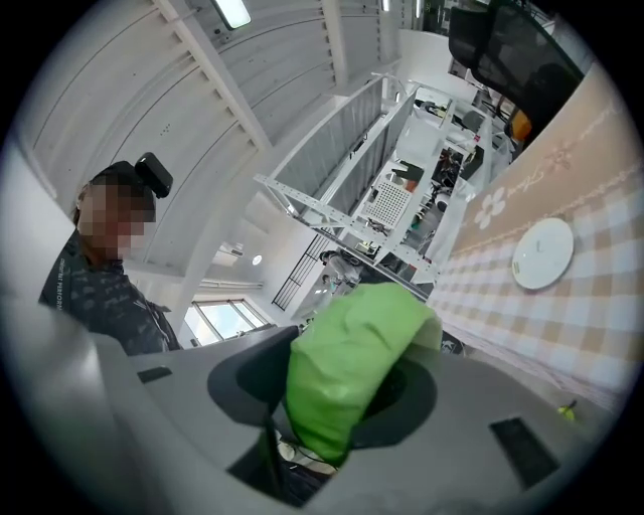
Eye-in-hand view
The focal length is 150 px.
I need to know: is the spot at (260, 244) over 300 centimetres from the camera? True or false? true
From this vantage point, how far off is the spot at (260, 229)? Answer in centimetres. 576.9 centimetres
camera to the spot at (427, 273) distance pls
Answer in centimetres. 63.5 centimetres
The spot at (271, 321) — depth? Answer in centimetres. 580.9 centimetres
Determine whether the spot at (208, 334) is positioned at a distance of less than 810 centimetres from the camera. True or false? true
